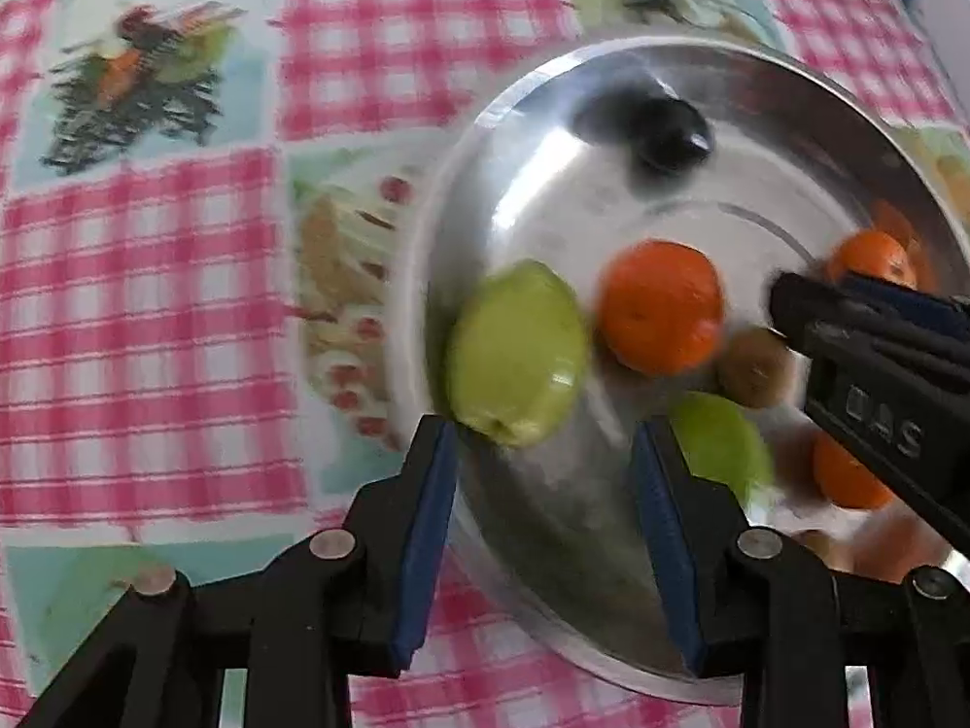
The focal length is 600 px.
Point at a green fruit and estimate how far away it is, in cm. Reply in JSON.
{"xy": [518, 351], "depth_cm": 15.1}
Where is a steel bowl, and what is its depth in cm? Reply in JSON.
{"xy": [539, 176], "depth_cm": 20.3}
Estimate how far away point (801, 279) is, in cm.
16.6
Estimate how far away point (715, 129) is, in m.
0.229
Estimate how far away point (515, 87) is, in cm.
18.0
